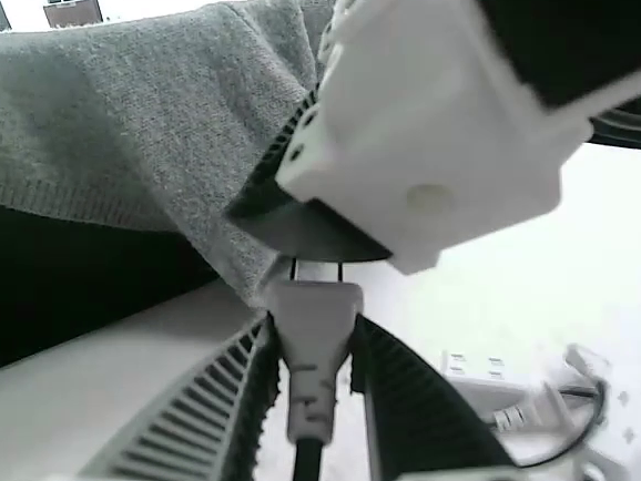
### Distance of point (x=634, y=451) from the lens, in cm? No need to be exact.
Around 25 cm.

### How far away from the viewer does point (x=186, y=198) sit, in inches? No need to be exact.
Somewhere near 14 in.

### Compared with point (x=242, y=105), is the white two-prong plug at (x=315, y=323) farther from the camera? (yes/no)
no

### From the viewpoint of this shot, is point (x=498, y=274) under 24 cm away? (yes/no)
no

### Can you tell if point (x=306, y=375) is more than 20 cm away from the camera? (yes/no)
no

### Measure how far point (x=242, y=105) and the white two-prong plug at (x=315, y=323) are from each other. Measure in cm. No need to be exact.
About 27 cm.

